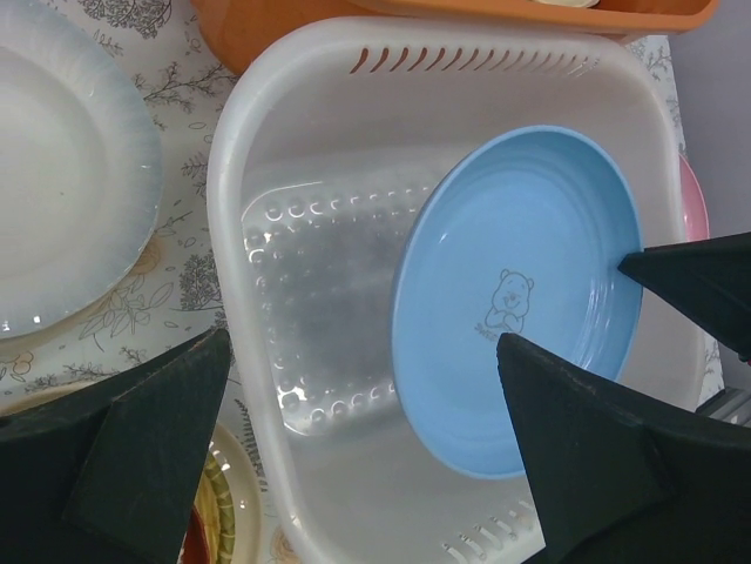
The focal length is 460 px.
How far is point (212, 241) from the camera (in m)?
0.184
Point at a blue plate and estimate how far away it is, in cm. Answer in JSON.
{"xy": [522, 235], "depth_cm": 27.0}
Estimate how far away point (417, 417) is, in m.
0.224
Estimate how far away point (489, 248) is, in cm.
25.8
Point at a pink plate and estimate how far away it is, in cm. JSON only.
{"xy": [695, 208], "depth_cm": 54.6}
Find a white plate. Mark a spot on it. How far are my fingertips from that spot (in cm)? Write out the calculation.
Where the fingertips would meet: at (362, 342), depth ≈ 14.9 cm
White plate: at (79, 138), depth ≈ 27.4 cm
Forward = object depth - fingertip depth = 27.4 - 14.9 = 12.5 cm
Right of the fingertips ≈ -17.1 cm
Down from the fingertips ≈ -10.7 cm
Total distance = √(forward² + right² + down²) = √(12.5² + (-17.1)² + (-10.7)²) = 23.7 cm
